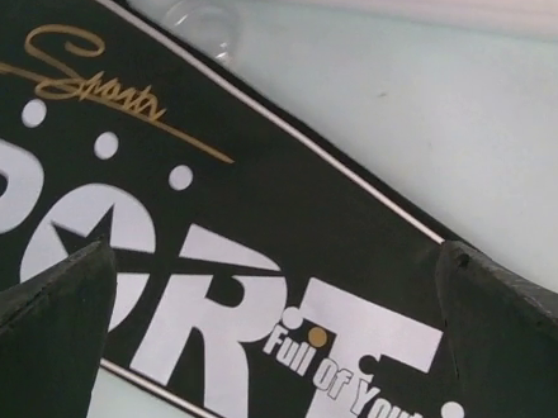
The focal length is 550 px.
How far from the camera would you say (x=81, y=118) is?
0.390 meters

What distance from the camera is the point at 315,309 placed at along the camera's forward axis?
332mm

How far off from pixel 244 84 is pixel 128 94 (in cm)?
8.4

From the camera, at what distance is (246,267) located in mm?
349

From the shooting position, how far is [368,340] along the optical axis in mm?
322

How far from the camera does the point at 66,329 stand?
0.116 metres

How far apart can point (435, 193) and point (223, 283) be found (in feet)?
0.485

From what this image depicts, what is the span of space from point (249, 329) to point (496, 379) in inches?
9.75

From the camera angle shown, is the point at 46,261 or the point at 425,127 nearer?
the point at 425,127

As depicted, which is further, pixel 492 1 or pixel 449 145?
pixel 449 145

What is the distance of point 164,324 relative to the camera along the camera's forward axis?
35.9 cm

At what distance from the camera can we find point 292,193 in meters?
0.344

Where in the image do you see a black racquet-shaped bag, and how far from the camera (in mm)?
(122, 212), 376 mm

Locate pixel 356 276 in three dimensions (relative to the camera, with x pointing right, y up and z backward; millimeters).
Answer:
(47, -40, -328)

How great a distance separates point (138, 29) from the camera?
37.9 centimetres

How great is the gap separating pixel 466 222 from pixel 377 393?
118 mm

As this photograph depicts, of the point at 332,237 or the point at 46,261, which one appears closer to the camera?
the point at 332,237

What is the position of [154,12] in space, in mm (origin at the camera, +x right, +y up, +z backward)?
(-95, 150, -410)
